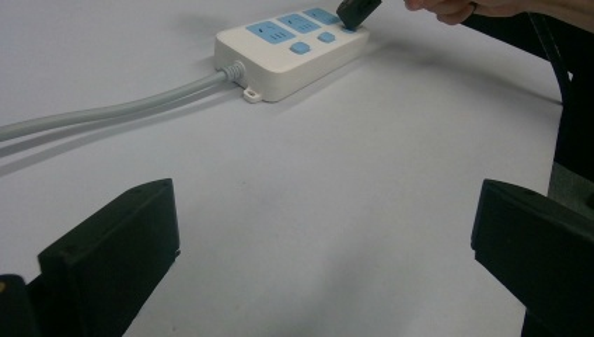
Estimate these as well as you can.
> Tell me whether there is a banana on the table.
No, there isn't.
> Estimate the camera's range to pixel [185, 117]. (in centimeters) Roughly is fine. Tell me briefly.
Its depth is about 21 cm.
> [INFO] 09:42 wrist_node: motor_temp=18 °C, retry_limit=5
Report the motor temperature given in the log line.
The motor temperature is 18 °C.
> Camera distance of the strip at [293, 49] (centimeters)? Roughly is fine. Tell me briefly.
Approximately 25 cm.
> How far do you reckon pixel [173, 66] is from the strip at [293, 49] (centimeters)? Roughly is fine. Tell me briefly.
Looks like 10 cm.
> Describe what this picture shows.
Between two dark gripper jaws, a white power strip with blue sockets and a grey cable lies on a white surface while a hand holds a dark object at its far end.
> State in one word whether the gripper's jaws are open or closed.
Open
